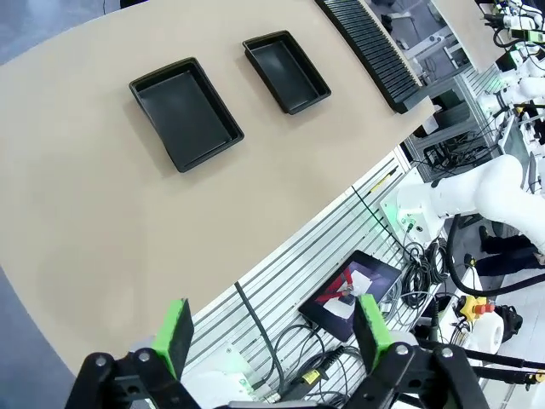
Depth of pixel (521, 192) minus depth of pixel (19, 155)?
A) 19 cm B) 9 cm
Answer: A
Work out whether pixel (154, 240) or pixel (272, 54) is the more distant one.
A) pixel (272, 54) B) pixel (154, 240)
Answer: A
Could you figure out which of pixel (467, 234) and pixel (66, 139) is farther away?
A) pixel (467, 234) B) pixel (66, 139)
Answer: A
